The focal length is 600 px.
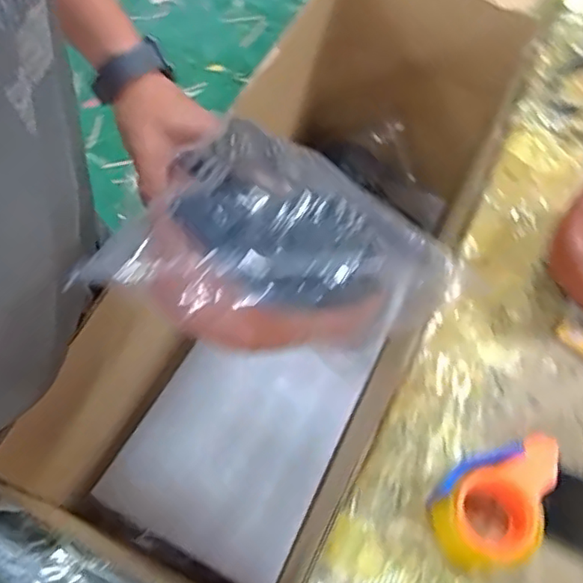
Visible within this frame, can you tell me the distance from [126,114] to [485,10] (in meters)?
0.593

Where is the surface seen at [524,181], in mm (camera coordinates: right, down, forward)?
(319, -151, 839)

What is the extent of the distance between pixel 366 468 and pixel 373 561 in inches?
3.66

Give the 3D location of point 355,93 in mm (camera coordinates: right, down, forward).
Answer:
(110, -345, 1057)

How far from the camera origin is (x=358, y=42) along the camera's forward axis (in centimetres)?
99.9

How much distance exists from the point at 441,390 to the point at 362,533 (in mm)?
185

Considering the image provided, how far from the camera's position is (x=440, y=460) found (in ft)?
2.173

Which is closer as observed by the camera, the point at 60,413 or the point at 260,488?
the point at 60,413

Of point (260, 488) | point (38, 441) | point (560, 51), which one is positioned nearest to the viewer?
point (38, 441)

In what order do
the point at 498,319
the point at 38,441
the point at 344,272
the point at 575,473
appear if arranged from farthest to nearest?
the point at 498,319, the point at 575,473, the point at 38,441, the point at 344,272

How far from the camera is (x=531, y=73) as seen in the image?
88.0 centimetres

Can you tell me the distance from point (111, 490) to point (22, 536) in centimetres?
14.5

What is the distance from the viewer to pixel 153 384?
82.3 cm

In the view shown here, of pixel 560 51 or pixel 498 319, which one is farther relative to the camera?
pixel 560 51

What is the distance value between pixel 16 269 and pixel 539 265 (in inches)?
25.50

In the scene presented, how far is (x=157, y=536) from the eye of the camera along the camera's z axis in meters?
0.775

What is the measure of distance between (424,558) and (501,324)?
0.973 feet

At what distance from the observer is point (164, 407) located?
0.851m

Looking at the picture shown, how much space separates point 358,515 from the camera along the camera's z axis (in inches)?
24.63

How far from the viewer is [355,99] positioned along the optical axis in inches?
41.78

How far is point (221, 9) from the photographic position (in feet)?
6.611

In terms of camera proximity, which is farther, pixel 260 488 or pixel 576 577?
pixel 260 488

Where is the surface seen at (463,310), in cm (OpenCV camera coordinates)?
(21.2, 2.3, 75.3)
